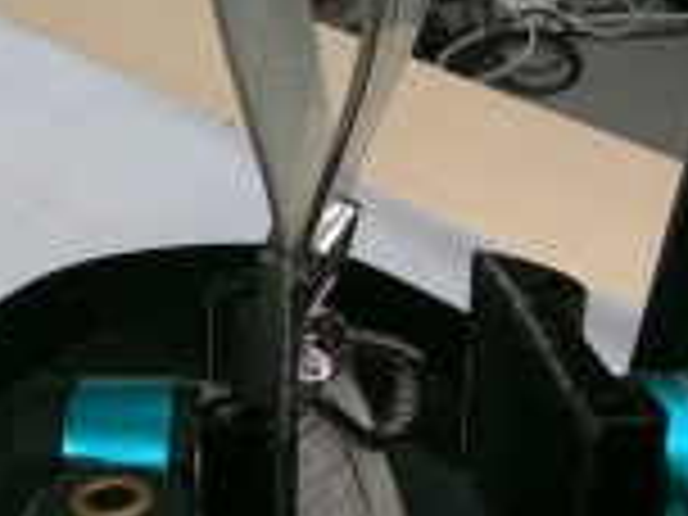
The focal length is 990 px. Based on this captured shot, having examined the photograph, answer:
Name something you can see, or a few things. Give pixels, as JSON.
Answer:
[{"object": "glossy grey looped strap", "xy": [323, 15]}]

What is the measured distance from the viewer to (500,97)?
375 millimetres

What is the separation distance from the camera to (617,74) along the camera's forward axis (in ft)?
4.963

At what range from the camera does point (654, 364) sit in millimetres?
172

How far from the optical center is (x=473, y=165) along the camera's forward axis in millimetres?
348

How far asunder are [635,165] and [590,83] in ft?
3.941

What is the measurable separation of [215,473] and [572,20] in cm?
157.5

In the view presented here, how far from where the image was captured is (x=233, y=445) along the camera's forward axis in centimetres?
7.3

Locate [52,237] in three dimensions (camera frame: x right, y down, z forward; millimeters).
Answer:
(-92, -6, 304)

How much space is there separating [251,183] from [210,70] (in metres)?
0.085

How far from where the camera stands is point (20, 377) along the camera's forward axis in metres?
0.255

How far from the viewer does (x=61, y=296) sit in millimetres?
253

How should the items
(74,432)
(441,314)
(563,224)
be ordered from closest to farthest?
(74,432) → (441,314) → (563,224)

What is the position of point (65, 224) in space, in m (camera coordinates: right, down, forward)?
(-0.088, -0.011, 0.308)

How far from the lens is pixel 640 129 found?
1427 mm

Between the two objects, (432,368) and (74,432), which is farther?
(432,368)

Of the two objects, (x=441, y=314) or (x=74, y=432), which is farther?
(x=441, y=314)

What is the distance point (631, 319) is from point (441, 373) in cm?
7.5
